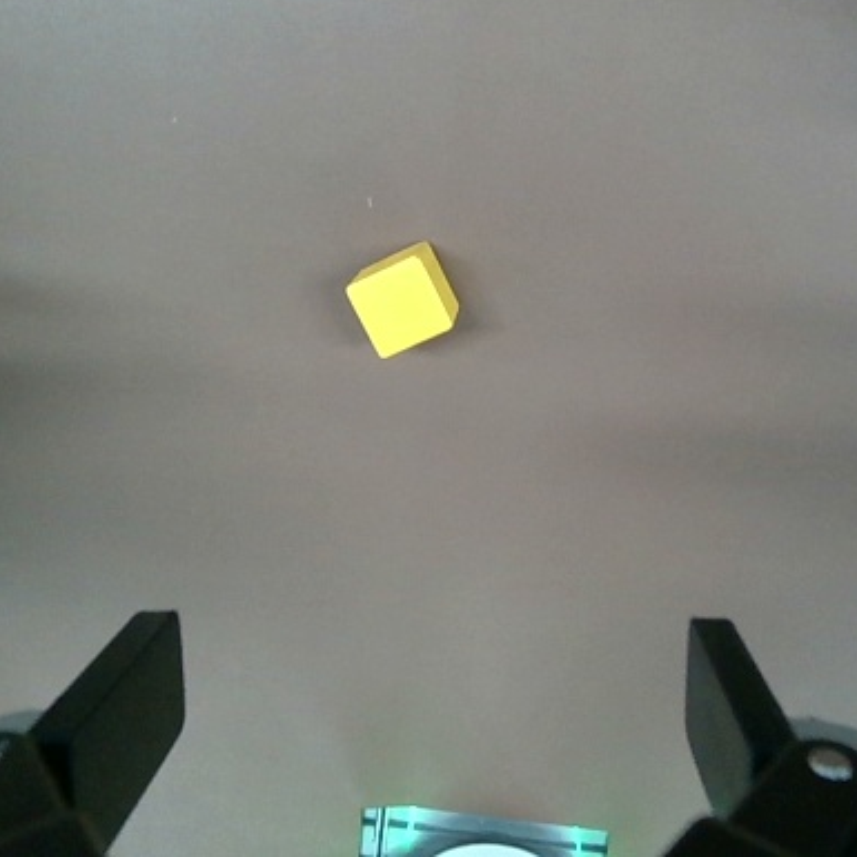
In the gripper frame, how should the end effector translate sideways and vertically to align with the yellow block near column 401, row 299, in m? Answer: left 0.044 metres and up 0.035 metres
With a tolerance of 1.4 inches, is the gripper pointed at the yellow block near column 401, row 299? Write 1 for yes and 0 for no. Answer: 0
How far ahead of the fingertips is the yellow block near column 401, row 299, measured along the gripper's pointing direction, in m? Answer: 0.353 metres
